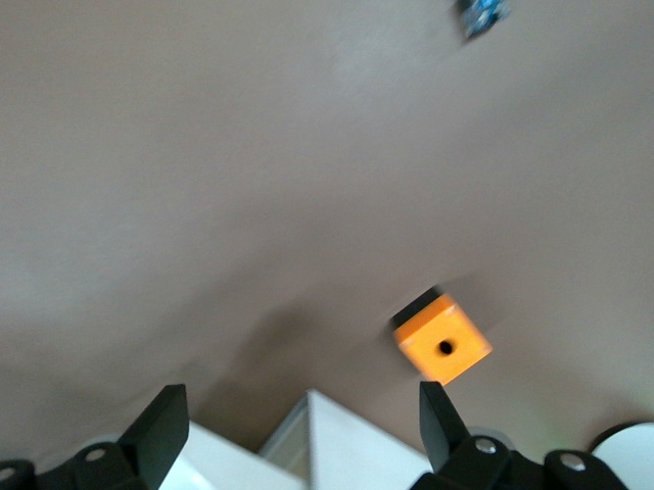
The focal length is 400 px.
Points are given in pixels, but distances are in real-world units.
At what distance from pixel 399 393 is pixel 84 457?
1.559 feet

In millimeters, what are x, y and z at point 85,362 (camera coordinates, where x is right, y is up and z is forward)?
(-307, -146, 493)

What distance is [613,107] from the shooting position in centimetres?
44.4

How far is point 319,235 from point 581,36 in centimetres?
35.8

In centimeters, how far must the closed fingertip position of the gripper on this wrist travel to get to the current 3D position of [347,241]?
31.5

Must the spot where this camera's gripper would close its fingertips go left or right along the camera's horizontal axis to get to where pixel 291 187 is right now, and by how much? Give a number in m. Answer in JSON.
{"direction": "left", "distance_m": 0.032}

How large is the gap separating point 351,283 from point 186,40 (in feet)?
1.052

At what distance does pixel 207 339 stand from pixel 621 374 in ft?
1.839

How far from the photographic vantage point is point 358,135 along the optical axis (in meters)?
0.439

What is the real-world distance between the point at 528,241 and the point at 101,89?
0.514m

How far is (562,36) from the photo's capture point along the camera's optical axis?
0.421 metres

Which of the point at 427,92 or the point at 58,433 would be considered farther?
the point at 58,433

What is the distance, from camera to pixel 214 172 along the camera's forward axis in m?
0.441

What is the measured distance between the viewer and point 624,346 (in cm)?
52.9

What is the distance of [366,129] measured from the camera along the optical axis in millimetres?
437

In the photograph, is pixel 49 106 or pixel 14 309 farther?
pixel 14 309

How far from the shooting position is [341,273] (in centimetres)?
48.0

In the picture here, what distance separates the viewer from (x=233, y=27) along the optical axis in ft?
1.324

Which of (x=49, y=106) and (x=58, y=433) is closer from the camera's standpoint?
(x=49, y=106)

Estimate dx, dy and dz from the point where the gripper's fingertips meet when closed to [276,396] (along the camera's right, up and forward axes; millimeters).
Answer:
(-59, -138, 354)

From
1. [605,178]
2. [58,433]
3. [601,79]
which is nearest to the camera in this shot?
[601,79]

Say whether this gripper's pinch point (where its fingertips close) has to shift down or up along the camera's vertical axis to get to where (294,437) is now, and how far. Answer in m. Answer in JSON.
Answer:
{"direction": "down", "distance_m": 0.169}

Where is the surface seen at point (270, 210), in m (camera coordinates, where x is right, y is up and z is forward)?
(-0.068, 0.041, 0.456)

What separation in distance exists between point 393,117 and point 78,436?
22.54 inches

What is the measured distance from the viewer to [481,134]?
0.445 m

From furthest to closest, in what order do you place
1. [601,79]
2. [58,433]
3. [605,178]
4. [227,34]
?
[58,433]
[605,178]
[601,79]
[227,34]

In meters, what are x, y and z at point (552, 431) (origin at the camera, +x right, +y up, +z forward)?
(0.319, -0.265, 0.560)
